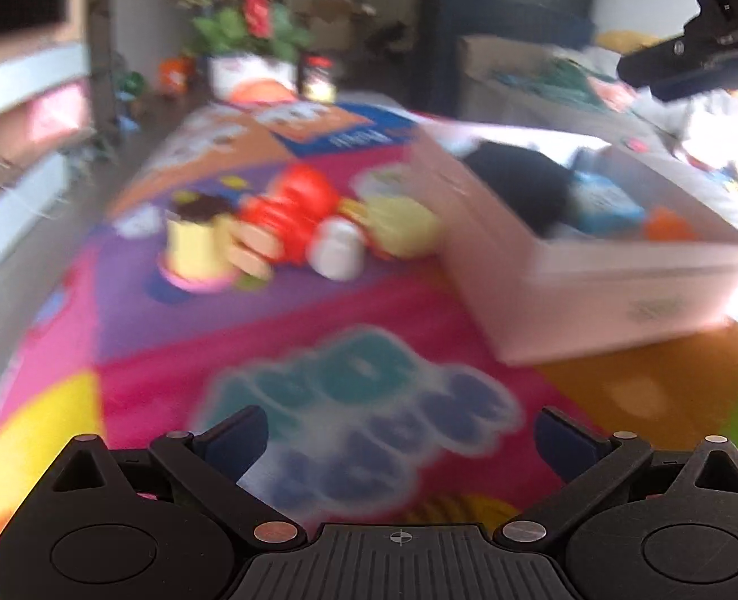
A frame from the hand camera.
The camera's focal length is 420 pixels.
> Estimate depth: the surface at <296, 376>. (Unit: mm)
It's about 187 mm away.
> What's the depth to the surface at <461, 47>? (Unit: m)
1.819 m, roughly.
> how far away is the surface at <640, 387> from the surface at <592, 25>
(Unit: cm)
250.8 cm
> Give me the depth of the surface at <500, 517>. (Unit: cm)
13.4 cm or so.
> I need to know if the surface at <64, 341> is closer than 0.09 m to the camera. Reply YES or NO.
NO
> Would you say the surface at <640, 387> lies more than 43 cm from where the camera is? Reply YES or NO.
NO
